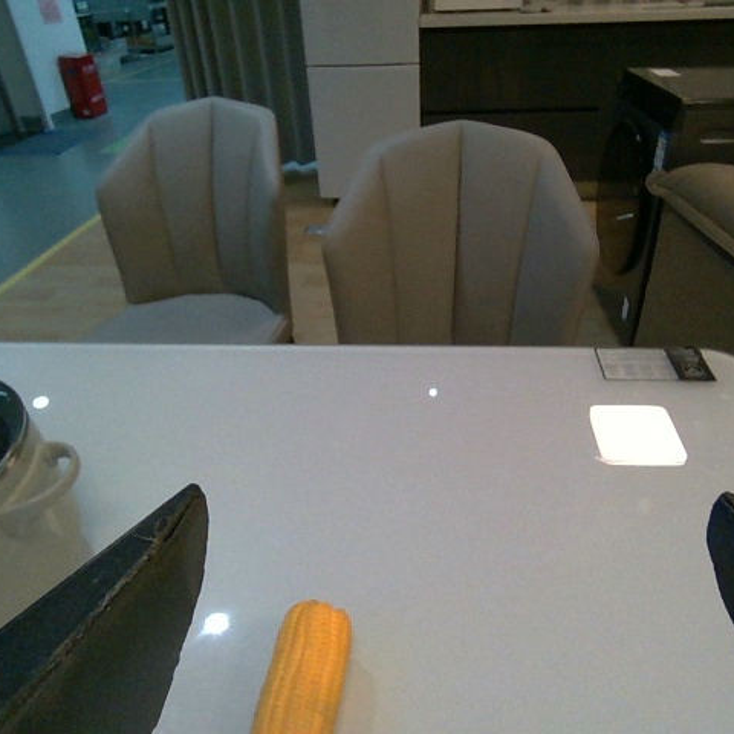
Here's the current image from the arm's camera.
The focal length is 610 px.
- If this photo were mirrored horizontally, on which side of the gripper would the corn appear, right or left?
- Right
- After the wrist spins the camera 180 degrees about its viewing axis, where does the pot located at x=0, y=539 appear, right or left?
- Right
